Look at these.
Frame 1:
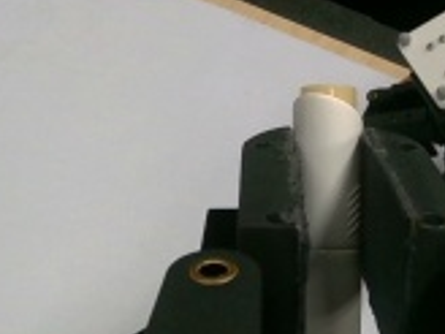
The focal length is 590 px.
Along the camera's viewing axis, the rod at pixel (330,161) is 10.9cm out.
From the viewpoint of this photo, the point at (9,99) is 41.2cm away.
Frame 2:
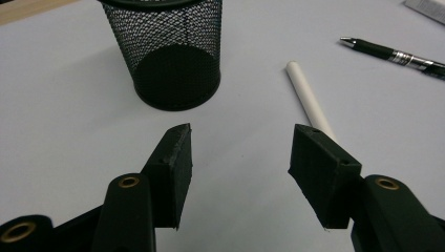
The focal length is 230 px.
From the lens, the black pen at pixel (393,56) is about 24.1cm away.
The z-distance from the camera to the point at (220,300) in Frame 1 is 6.8cm.
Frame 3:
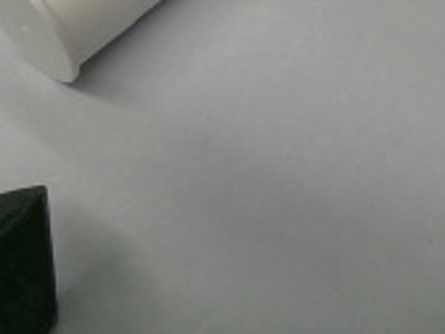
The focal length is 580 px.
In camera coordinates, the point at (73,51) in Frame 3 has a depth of 10.9cm.
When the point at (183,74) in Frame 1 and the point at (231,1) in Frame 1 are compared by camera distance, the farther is the point at (231,1) in Frame 1.
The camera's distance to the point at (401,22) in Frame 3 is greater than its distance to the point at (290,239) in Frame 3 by 2.2cm.
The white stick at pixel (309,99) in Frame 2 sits 20.3cm from the camera.
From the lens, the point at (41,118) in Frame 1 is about 40.3cm away.
